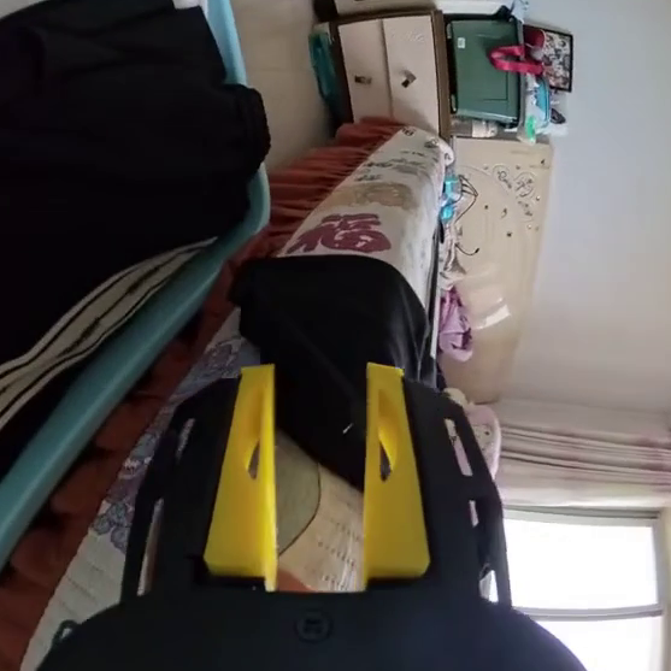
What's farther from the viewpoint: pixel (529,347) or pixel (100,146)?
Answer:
Pixel (529,347)
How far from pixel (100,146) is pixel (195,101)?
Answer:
10.9 cm
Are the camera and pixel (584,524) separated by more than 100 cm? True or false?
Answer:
True
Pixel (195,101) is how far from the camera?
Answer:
22.9 cm
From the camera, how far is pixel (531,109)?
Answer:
119.6 cm
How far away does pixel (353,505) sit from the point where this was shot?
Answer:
17.5 cm
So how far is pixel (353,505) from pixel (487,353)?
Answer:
247.0 cm
